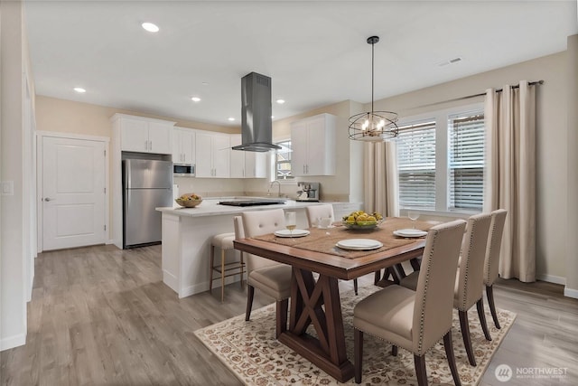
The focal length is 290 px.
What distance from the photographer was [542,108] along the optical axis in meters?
3.32

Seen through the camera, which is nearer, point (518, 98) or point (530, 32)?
point (530, 32)

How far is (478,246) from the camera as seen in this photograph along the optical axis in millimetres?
1904

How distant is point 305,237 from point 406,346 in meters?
1.00

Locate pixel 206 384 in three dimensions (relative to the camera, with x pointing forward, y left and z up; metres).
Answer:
(1.70, 0.48, -1.12)

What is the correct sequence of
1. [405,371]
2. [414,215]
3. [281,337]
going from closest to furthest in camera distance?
[405,371], [281,337], [414,215]

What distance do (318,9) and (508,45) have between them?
215 centimetres

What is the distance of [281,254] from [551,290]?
10.5 ft

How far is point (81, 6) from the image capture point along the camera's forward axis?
7.95ft

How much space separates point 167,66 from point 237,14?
149 cm

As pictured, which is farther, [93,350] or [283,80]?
[283,80]

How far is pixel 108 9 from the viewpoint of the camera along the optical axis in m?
2.44

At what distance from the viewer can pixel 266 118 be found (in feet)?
12.5

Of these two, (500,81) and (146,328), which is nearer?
(146,328)

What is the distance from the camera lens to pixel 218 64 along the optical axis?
3.51m

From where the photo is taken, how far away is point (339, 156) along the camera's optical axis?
505 centimetres

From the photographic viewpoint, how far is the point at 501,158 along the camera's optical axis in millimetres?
3529

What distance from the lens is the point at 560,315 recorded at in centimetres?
253

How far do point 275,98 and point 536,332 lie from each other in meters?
4.33

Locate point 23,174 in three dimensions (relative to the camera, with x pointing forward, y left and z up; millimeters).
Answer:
(2172, 1990, 142)

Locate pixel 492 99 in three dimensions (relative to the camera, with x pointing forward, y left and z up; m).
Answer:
(3.59, -2.52, 1.15)

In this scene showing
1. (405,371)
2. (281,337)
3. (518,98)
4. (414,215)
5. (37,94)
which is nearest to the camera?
(405,371)

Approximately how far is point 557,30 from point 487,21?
0.80 metres
